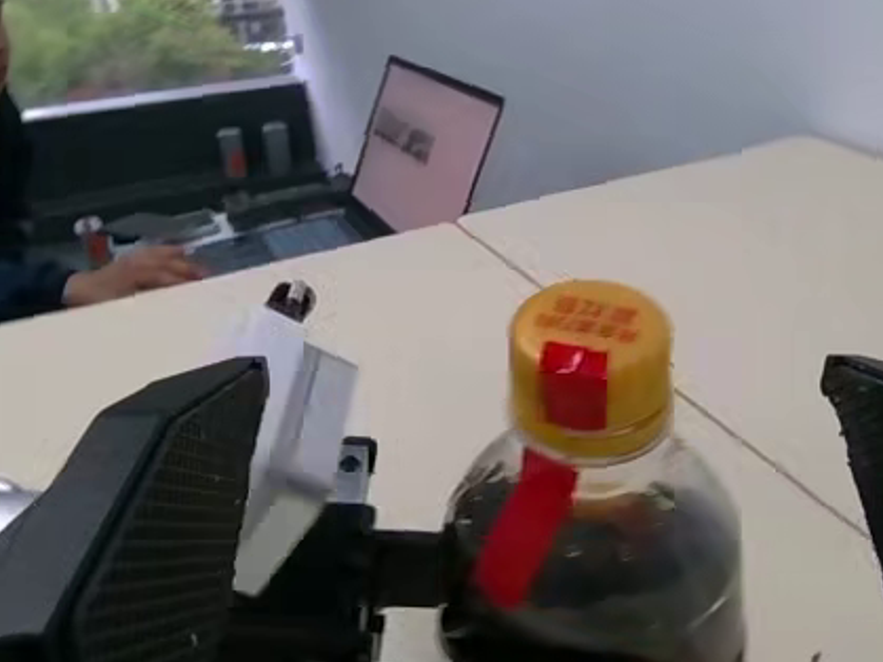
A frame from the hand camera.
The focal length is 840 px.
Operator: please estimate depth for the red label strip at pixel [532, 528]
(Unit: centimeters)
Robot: Approximately 15.9 cm.
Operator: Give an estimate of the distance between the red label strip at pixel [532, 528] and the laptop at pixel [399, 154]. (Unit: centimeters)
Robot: I get 90.7 cm.
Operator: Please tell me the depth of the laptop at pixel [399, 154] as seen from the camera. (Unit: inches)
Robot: Approximately 40.6 in.
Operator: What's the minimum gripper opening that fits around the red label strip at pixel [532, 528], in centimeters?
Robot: Probably around 1.1 cm.
